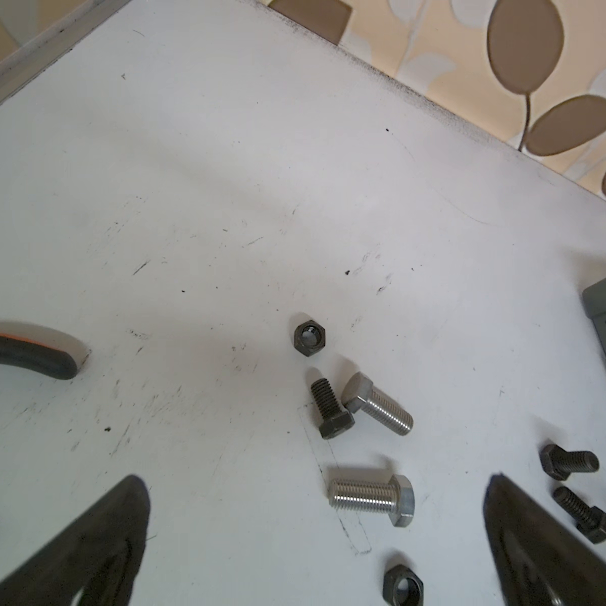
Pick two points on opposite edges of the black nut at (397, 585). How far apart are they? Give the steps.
Actual size ~ 2.3 cm
Edges: (383, 585), (422, 585)
Size in the image = 422 - 383 = 39 px
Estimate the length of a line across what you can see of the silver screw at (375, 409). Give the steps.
Actual size ~ 5.2 cm
Edges: (346, 384), (404, 434)
Size in the image = sqrt((404 - 346)**2 + (434 - 384)**2) = 77 px
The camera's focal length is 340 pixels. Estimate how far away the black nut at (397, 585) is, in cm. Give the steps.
Depth = focal length * actual size / size in the image = 340 * 2.3 / 39 = 20.1 cm
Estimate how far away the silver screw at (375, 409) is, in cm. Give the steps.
Depth = focal length * actual size / size in the image = 340 * 5.2 / 77 = 23.0 cm
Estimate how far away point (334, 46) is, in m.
0.405
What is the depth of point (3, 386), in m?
0.185
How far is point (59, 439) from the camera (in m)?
0.183
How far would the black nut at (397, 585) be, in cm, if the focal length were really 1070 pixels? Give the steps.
Depth = focal length * actual size / size in the image = 1070 * 2.3 / 39 = 63.1 cm
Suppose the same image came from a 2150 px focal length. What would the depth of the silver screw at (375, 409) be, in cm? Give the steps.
Depth = focal length * actual size / size in the image = 2150 * 5.2 / 77 = 145.2 cm
